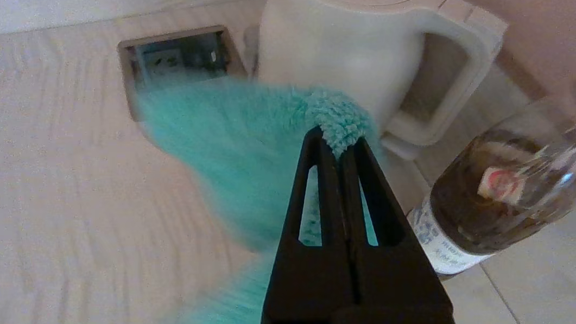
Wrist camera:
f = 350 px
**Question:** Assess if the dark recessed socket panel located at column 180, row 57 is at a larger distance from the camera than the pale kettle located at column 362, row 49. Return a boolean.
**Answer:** true

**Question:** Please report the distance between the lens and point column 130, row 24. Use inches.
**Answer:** That's 18.5 in.

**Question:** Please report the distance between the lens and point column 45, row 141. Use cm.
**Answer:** 38.2 cm, roughly.

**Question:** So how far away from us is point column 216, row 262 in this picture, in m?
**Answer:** Roughly 0.322 m from the viewpoint.

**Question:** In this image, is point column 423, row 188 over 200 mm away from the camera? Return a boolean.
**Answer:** true

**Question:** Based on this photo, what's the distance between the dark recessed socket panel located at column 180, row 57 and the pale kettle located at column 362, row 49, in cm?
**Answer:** 25.4 cm

